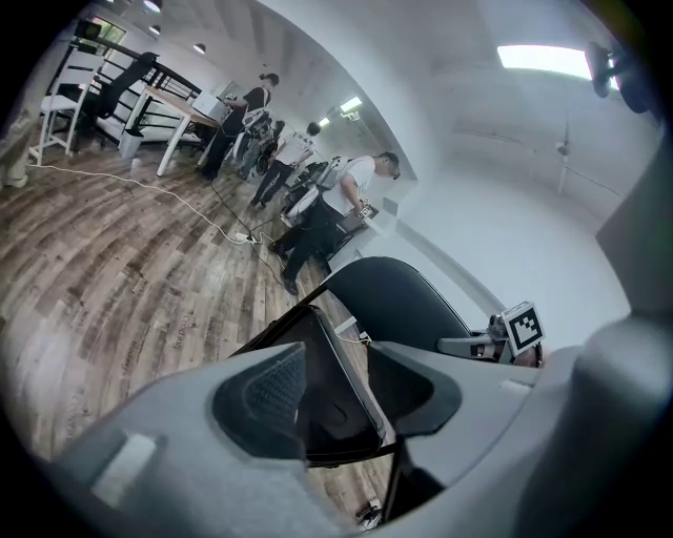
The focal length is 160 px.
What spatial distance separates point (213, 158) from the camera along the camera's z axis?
1747 mm

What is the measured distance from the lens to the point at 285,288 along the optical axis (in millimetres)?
1634

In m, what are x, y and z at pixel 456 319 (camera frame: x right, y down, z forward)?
(0.246, 0.109, 0.265)

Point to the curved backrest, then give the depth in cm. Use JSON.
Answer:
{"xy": [404, 306], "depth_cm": 31.7}

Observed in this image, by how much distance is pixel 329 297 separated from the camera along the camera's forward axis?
7.348ft

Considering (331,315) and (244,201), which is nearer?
(331,315)

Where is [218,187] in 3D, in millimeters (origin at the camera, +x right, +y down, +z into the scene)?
(-1816, -1228, 1990)

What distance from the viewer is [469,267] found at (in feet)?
4.730

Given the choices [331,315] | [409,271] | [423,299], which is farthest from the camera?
[331,315]

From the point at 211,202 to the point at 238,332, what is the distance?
1705mm

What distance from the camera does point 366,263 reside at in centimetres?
39.7

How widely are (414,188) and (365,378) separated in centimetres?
274.9

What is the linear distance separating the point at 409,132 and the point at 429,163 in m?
0.625

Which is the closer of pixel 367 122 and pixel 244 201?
pixel 244 201

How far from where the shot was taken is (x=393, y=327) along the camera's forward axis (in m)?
0.310

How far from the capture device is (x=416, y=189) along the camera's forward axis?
7.456 ft

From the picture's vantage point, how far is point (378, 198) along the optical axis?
2825mm

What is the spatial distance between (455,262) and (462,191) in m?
1.117

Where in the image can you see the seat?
(315, 361)
